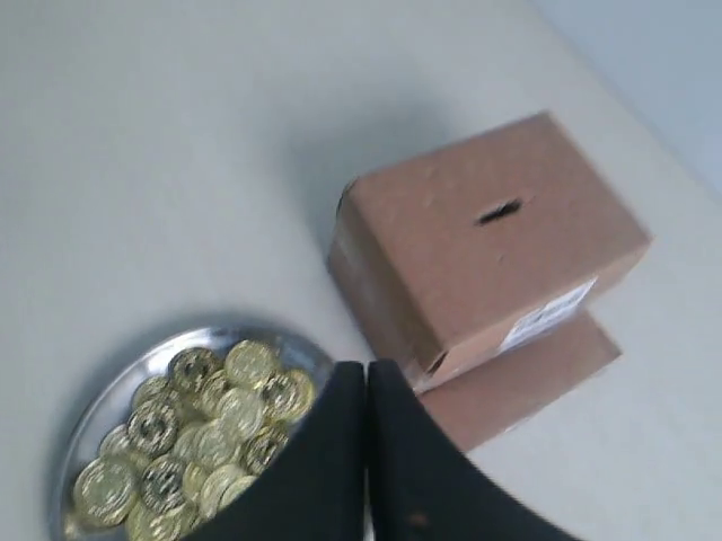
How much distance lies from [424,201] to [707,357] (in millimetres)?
322

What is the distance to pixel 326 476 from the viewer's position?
0.075m

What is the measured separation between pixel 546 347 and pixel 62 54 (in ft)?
1.699

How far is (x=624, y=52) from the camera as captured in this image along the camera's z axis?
2.104 ft

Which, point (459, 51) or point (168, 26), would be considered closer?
point (168, 26)

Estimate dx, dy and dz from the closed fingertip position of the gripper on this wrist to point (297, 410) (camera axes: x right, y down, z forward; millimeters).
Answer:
(-46, 85, 284)

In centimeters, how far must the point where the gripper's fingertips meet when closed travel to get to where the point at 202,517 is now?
28.9

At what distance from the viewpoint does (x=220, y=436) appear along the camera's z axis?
0.380m

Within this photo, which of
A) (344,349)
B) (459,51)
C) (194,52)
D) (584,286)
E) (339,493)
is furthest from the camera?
(459,51)

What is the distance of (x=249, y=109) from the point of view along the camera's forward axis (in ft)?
1.783

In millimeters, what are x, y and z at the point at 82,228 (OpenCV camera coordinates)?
(-220, -16, 446)

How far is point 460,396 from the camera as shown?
0.437 m

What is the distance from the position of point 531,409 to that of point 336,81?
0.373 m

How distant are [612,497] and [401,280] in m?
0.242

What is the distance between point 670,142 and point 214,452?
0.577m

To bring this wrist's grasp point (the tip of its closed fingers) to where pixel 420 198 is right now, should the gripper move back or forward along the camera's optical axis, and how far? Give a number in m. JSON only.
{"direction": "forward", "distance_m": 0.276}

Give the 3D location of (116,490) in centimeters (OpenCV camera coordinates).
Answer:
(-15.1, 15.2, 35.2)

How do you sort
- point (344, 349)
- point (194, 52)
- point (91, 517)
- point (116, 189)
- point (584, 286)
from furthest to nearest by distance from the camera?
point (194, 52) > point (116, 189) > point (344, 349) > point (584, 286) > point (91, 517)

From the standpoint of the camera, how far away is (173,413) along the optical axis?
38.4 centimetres

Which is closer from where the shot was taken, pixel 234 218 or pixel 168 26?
pixel 234 218

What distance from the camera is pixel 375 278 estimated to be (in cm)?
39.4

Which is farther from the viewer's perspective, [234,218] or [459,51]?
[459,51]

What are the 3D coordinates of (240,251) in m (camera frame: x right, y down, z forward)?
(-0.098, 0.003, 0.464)

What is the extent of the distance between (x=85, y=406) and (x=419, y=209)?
266mm

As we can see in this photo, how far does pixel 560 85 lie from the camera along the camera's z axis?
66.7 centimetres

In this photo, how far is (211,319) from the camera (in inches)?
16.89

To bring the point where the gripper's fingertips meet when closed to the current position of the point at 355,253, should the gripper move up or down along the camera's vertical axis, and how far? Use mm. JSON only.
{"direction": "up", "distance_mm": 30}
